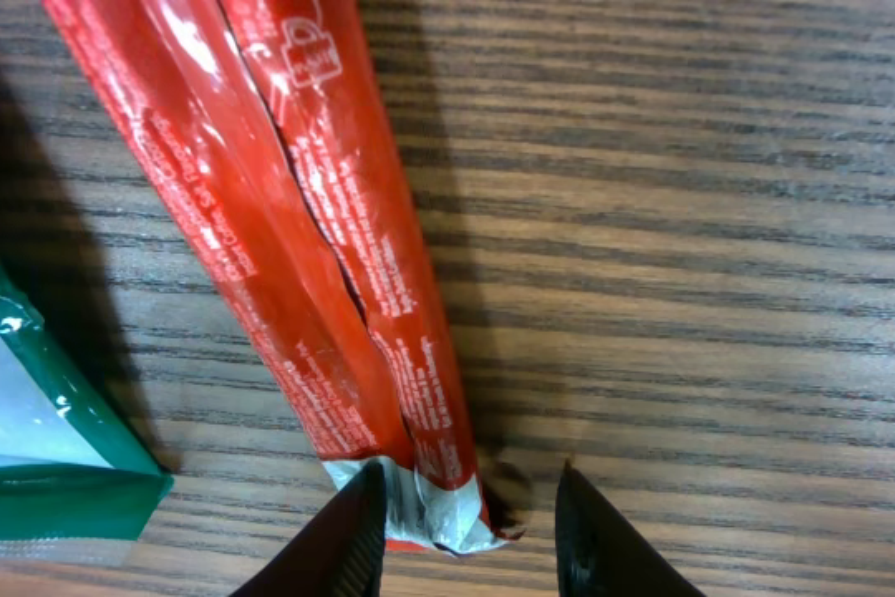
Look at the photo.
- fingertips—the long red foil stick packet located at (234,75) distance? Tell me briefly.
- 2.9 inches.
